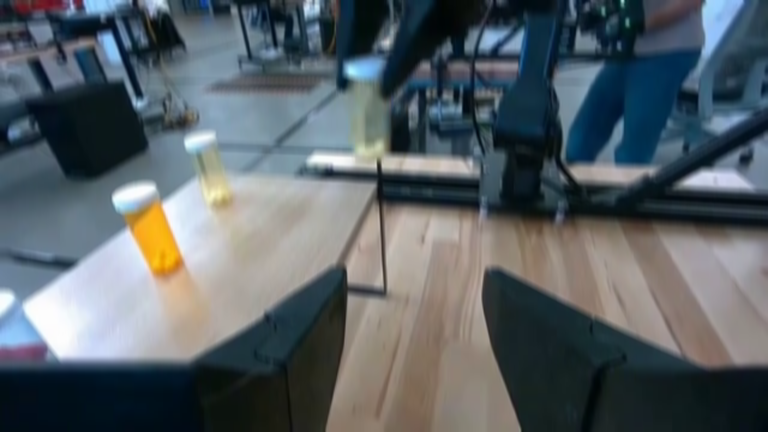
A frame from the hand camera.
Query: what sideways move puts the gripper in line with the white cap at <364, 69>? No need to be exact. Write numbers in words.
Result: left twenty-two millimetres
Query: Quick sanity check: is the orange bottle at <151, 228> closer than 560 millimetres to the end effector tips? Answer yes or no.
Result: yes
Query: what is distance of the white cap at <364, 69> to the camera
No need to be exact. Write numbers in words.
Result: one hundred ninety millimetres
